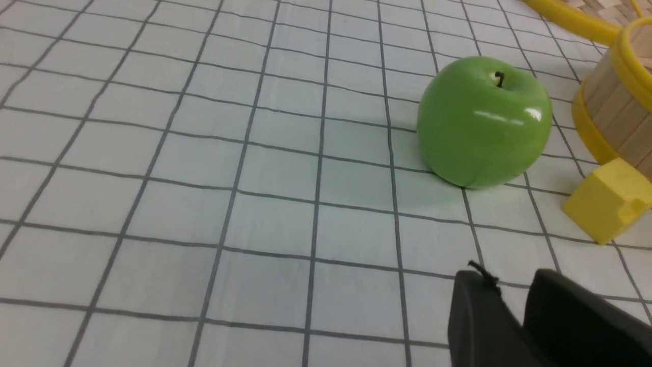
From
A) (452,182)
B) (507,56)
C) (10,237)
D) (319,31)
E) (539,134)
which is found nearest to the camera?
(10,237)

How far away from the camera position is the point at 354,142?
311mm

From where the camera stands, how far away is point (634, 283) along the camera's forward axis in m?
0.276

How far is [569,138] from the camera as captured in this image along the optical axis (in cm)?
36.7

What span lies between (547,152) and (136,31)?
0.321 meters

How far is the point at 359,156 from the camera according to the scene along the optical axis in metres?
0.302

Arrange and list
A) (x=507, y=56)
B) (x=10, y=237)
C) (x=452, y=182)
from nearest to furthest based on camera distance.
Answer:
1. (x=10, y=237)
2. (x=452, y=182)
3. (x=507, y=56)

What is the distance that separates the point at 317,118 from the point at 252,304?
14.8cm

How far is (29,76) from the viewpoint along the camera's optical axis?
291 mm

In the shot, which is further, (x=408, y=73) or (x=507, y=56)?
(x=507, y=56)

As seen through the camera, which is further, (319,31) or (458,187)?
(319,31)

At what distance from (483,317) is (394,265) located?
15.8 cm

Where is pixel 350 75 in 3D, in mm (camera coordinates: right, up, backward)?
(17, 90, -366)

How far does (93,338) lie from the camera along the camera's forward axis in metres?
0.196

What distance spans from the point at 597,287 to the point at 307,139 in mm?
196

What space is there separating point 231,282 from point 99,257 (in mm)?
63

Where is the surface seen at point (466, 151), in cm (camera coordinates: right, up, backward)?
(8.0, 2.2, -26.7)

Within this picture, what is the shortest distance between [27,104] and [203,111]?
0.331 feet

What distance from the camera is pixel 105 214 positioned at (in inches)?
9.31

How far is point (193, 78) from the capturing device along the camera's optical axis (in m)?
0.323

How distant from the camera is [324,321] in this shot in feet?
0.723

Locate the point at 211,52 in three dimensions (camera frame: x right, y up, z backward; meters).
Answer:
(-0.088, 0.103, -0.348)

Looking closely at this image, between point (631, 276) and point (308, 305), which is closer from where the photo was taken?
point (308, 305)
